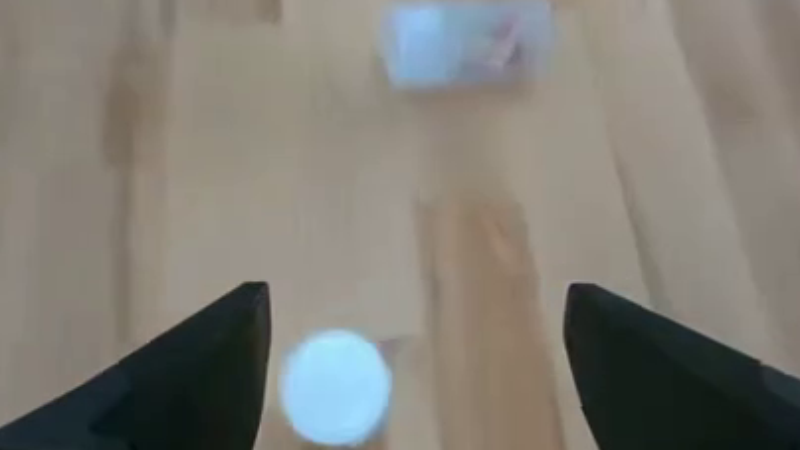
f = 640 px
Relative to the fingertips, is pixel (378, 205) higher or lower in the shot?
Pixel (378, 205) is higher in the shot.
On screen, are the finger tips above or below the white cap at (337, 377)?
In the photo, the finger tips are above the white cap at (337, 377).
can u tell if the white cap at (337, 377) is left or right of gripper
From what I can see, left.
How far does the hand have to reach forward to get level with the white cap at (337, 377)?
Estimated 1.2 in.
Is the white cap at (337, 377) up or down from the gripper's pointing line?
Move the gripper down.
